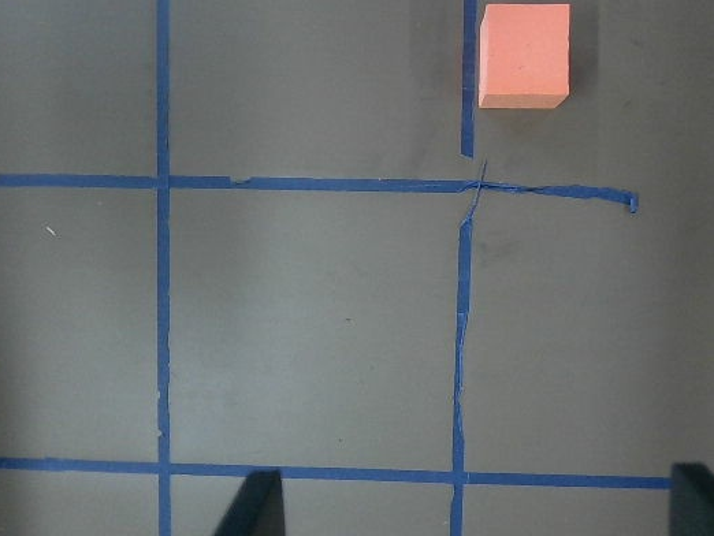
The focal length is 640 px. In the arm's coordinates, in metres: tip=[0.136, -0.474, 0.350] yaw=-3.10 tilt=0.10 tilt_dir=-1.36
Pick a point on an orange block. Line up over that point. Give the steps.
Orange block: pixel (524, 36)
Spot straight below the gripper: (452, 322)
Offset right in the image ≈ 0.051 m
Offset up in the image ≈ 0.202 m
Image right, in the arm's axes = (cos(yaw), sin(yaw)) = (cos(-3.10), sin(-3.10)) = (-0.999, -0.042)
Image up, in the arm's axes = (-sin(yaw), cos(yaw)) = (0.042, -0.999)
Move = offset right * image right + offset up * image up = 0.051 * (-0.999, -0.042) + 0.202 * (0.042, -0.999) = (-0.042, -0.204) m
Goal = tip + move = (0.136, -0.474) + (-0.042, -0.204) = (0.094, -0.678) m
Distance to move = sqrt((-0.042)^2 + (-0.204)^2) = 0.208 m
Lined up before the move (within 0.02 m)? 0.208 >= 0.02, so no
